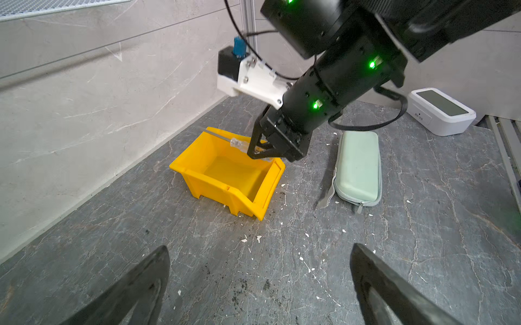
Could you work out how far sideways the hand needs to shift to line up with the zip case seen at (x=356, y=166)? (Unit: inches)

7.5in to the right, more or less.

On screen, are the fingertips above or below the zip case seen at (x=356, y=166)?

The fingertips appear below the zip case seen at (x=356, y=166) in the frame.

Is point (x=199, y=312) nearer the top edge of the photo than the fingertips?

No.

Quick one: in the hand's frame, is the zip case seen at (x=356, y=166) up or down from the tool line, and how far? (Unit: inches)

Move the gripper 3.5in down.

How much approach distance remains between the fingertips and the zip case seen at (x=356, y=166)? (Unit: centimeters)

Approximately 25.0cm.

